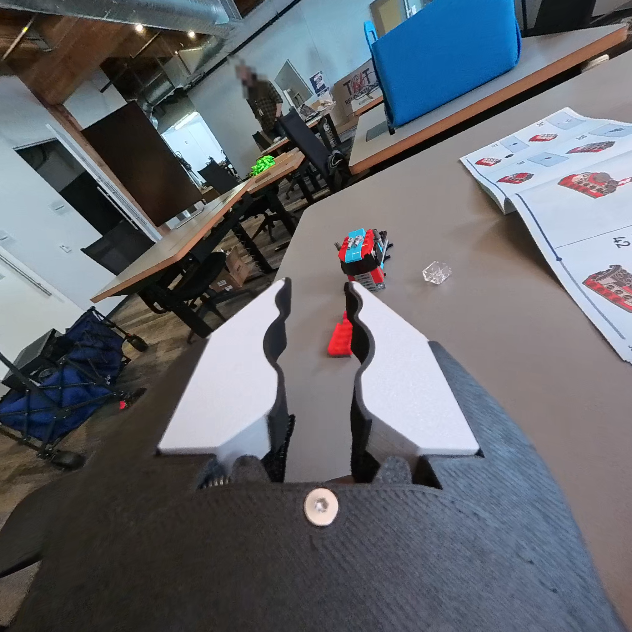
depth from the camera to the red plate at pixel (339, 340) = 0.245 m
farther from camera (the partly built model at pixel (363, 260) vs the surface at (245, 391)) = the partly built model at pixel (363, 260)
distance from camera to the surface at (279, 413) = 0.074 m
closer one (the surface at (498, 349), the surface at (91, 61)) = the surface at (498, 349)
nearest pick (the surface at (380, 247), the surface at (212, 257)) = the surface at (380, 247)
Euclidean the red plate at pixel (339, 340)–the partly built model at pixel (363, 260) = 0.076 m
